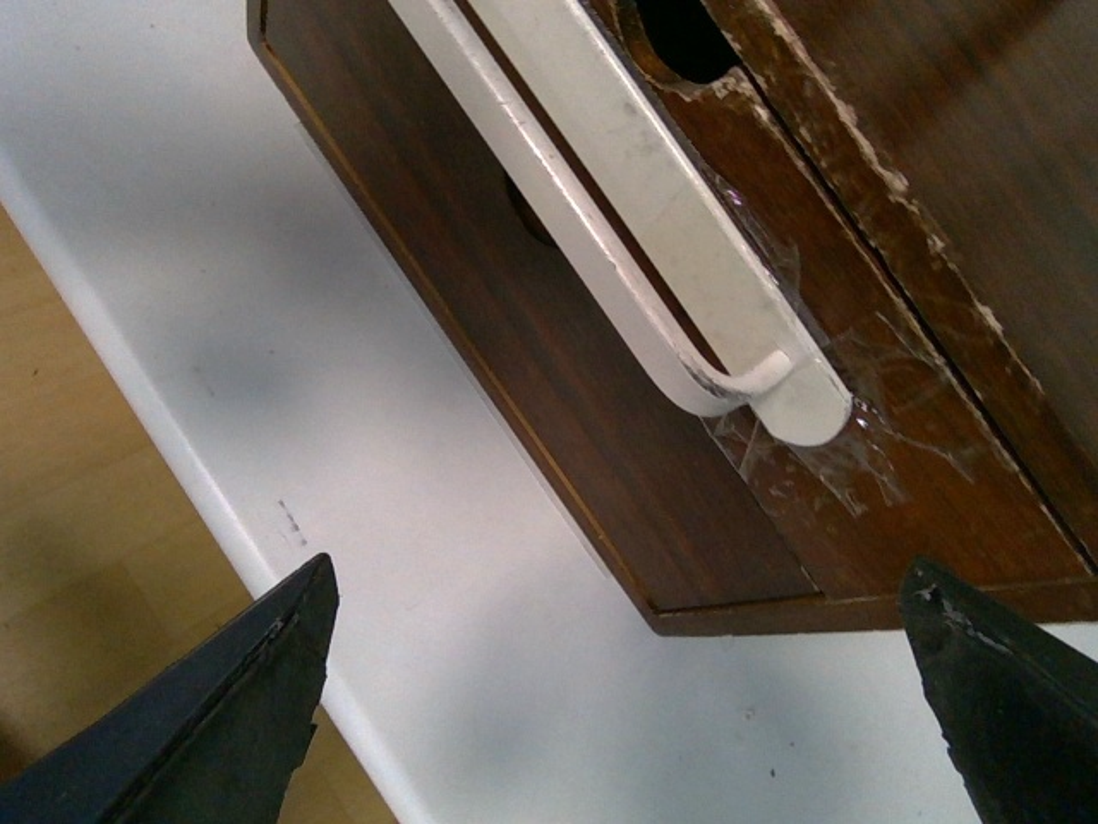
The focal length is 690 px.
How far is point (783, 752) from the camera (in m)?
0.337
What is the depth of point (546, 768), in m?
0.289
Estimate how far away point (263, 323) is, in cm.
29.8
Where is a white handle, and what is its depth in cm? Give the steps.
Position in the image: (779, 373)
Opposite edges: (565, 251), (691, 163)
Size in pixels = √((691 - 565)² + (251 - 163)²) = 154 px
Real size ≈ 4.0 cm
Depth = focal length · real size / size in pixels = 690 · 4.0 / 154 = 17.9 cm
